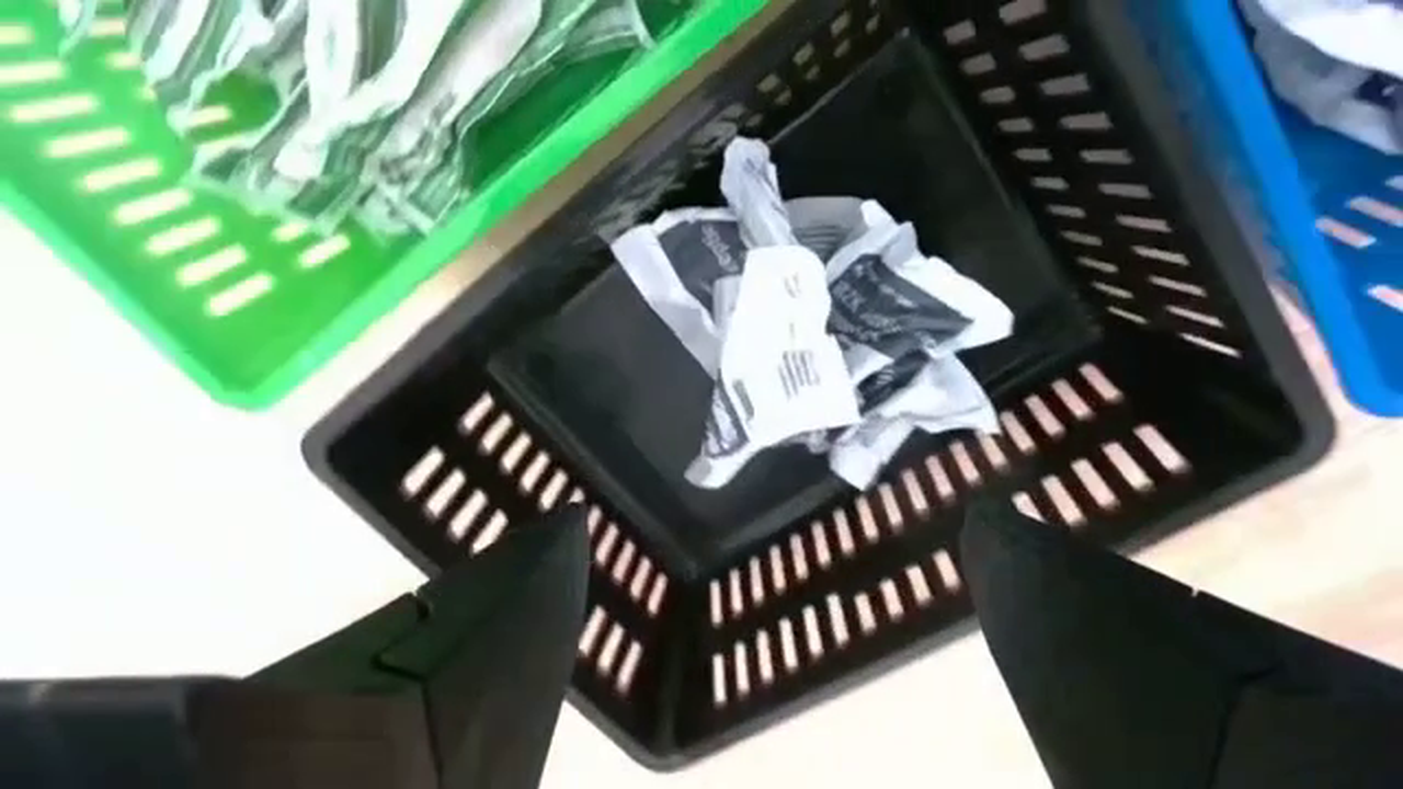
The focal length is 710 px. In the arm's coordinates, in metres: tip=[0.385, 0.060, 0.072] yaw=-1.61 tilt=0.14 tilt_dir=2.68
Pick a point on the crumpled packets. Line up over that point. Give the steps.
Crumpled packets: at (810, 340)
Going straight down, the gripper lands at: (769, 429)
Offset right in the picture ≈ 0.006 m
Offset up in the picture ≈ 0.015 m
Picture right, in the arm's axes = (cos(yaw), sin(yaw)) = (cos(-1.61), sin(-1.61)) = (-0.039, -0.999)
Picture up, in the arm's axes = (-sin(yaw), cos(yaw)) = (0.999, -0.039)
Move = offset right * picture right + offset up * picture up = 0.006 * (-0.039, -0.999) + 0.015 * (0.999, -0.039) = (0.015, -0.007) m
Target = tip + move = (0.385, 0.060) + (0.015, -0.007) = (0.400, 0.053) m
Length of the move = sqrt(0.015^2 + (-0.007)^2) = 0.017 m
Lined up to begin with (within 0.02 m)? 0.017 < 0.02, so yes
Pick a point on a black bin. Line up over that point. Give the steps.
Black bin: at (1141, 349)
Going straight down, the gripper lands at: (769, 429)
Offset right in the picture ≈ 0.080 m
Offset up in the picture ≈ 0.008 m
Picture right, in the arm's axes = (cos(yaw), sin(yaw)) = (cos(-1.61), sin(-1.61)) = (-0.039, -0.999)
Picture up, in the arm's axes = (-sin(yaw), cos(yaw)) = (0.999, -0.039)
Move = offset right * picture right + offset up * picture up = 0.080 * (-0.039, -0.999) + 0.008 * (0.999, -0.039) = (0.005, -0.080) m
Target = tip + move = (0.385, 0.060) + (0.005, -0.080) = (0.390, -0.020) m
Length of the move = sqrt(0.005^2 + (-0.080)^2) = 0.080 m
Lined up to begin with (within 0.02 m)? 0.080 >= 0.02, so no
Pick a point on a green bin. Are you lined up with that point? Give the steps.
Green bin: at (198, 286)
Going straight down, the gripper lands at: (769, 429)
Offset right in the picture ≈ -0.108 m
Offset up in the picture ≈ 0.027 m
Picture right, in the arm's axes = (cos(yaw), sin(yaw)) = (cos(-1.61), sin(-1.61)) = (-0.039, -0.999)
Picture up, in the arm's axes = (-sin(yaw), cos(yaw)) = (0.999, -0.039)
Move = offset right * picture right + offset up * picture up = -0.108 * (-0.039, -0.999) + 0.027 * (0.999, -0.039) = (0.031, 0.107) m
Target = tip + move = (0.385, 0.060) + (0.031, 0.107) = (0.416, 0.167) m
Length of the move = sqrt(0.031^2 + 0.107^2) = 0.111 m
Lined up (within 0.02 m)? 0.111 >= 0.02, so no
